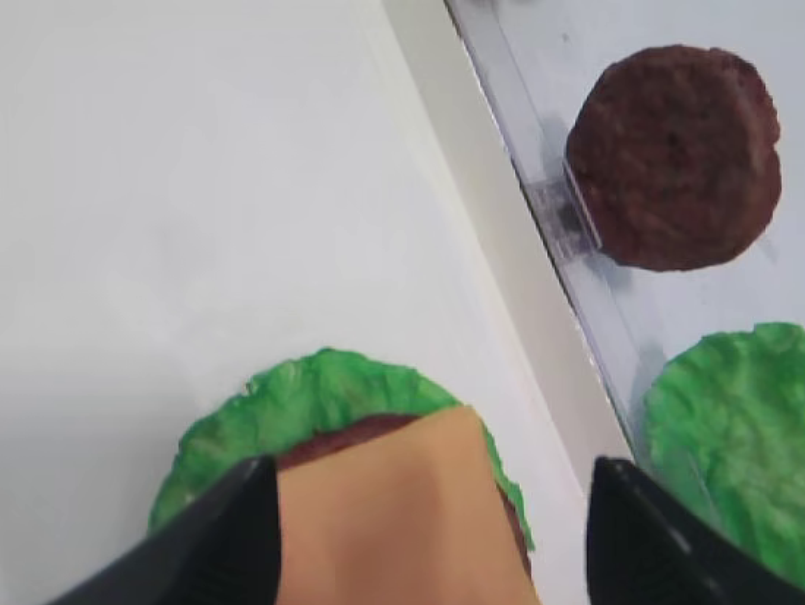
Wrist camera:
Any idea how wide the patty at x=674, y=164 is? Use cm. Return JSON.
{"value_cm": 8.6}
i need the depth for the patty at x=674, y=164
Use cm. Return JSON.
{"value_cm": 28.0}
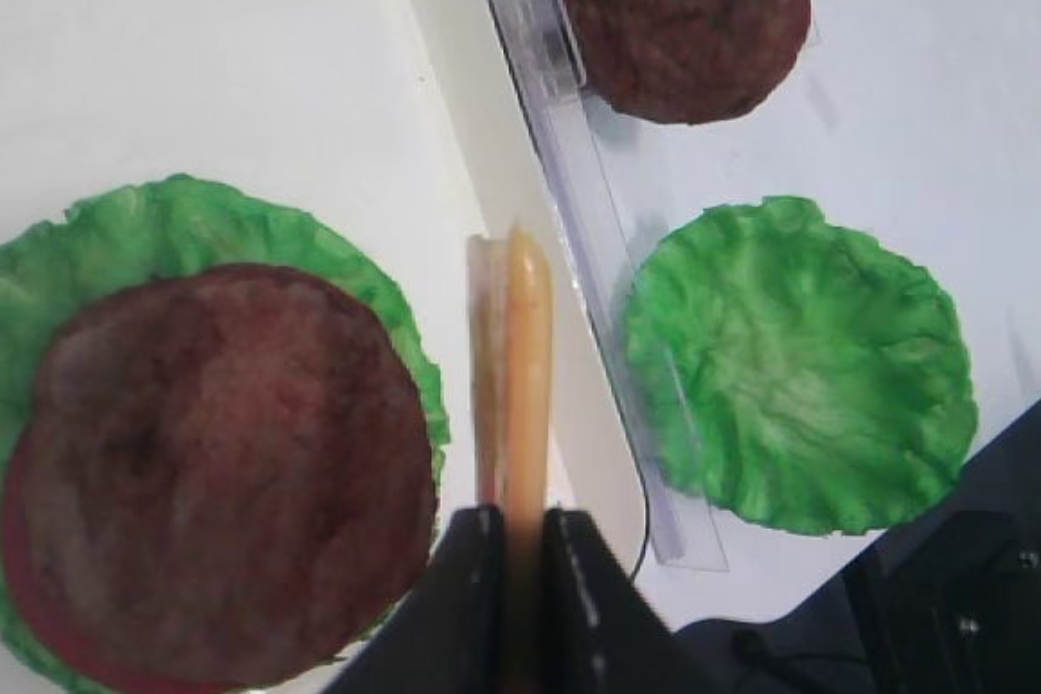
i need the depth for the patty at x=223, y=480
Use cm. Return JSON.
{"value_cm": 18.4}
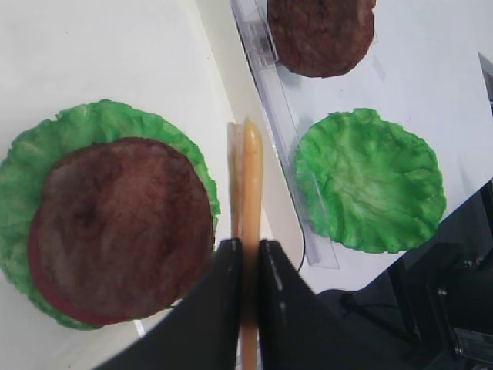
i need the depth for the patty at x=122, y=238
Use cm. Return JSON.
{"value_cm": 18.4}
